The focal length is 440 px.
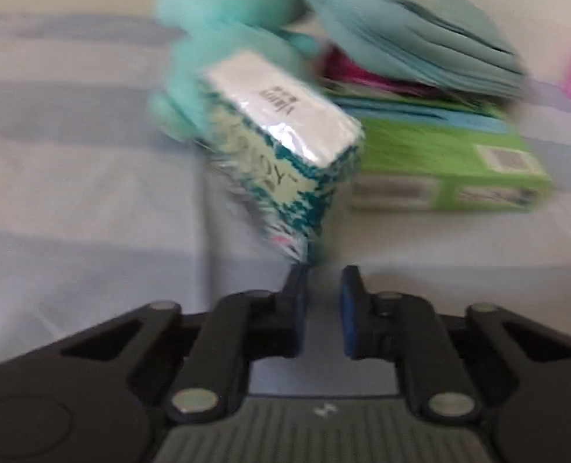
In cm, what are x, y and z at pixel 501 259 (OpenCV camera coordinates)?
(10.7, 1.6, 19.7)

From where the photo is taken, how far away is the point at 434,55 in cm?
20.1

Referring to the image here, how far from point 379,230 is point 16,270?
0.534 ft

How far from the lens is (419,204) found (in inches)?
8.15

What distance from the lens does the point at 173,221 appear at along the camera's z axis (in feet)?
0.611

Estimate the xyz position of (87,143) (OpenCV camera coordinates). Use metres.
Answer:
(-0.105, -0.043, 0.210)

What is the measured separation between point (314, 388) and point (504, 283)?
106 millimetres

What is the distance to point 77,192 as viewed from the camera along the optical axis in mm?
188

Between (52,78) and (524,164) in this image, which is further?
(52,78)

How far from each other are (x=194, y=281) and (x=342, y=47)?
0.131m

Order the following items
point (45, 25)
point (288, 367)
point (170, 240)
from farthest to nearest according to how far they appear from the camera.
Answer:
1. point (45, 25)
2. point (170, 240)
3. point (288, 367)

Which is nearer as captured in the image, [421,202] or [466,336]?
[466,336]

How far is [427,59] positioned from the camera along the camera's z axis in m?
0.201

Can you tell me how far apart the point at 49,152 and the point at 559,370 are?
0.229 m

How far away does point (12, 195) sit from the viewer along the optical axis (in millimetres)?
179

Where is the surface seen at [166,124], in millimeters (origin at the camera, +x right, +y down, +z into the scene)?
(-60, -51, 205)

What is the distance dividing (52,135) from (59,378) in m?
0.186

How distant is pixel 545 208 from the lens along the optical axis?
0.746 ft

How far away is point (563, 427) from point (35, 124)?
26.1cm

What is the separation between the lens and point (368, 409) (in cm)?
6.1

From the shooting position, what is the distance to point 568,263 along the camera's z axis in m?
0.200

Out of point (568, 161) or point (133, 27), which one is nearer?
point (568, 161)

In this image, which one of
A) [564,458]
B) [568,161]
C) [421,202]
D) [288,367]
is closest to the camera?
[564,458]
